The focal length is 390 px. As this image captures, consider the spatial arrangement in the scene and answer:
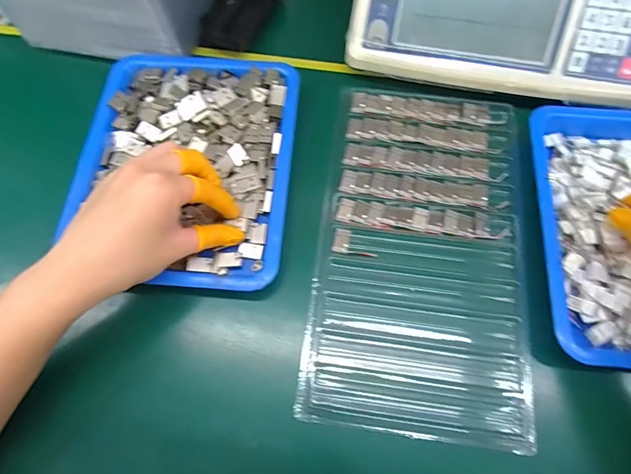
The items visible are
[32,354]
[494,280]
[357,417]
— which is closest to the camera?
[32,354]

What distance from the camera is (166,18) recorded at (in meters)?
0.34

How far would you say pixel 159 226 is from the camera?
0.832ft

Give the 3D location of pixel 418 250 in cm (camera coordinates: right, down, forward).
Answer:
(8.3, 1.1, 31.7)

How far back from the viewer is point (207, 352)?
304mm

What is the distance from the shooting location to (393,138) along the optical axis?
0.35 meters

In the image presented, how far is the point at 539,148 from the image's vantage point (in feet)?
1.09

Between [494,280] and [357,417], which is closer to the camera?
[357,417]

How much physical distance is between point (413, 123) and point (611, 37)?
172 mm

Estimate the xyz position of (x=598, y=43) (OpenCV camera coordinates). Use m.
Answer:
(0.238, -0.163, 0.331)

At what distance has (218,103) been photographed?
342mm

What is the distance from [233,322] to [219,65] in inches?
9.36

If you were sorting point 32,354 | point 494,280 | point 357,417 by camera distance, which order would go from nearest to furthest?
point 32,354 → point 357,417 → point 494,280

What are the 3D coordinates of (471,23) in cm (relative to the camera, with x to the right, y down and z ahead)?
(13.7, -18.6, 34.4)

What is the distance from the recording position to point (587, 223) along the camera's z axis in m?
0.32

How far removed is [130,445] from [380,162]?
28.9 centimetres

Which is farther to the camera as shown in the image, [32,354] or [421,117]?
[421,117]

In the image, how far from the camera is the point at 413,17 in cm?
34.6

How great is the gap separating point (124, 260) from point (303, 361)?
0.465 feet

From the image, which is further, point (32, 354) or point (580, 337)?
point (580, 337)

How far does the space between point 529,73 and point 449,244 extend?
0.569 ft

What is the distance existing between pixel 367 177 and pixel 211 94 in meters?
0.15

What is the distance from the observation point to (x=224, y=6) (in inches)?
15.85
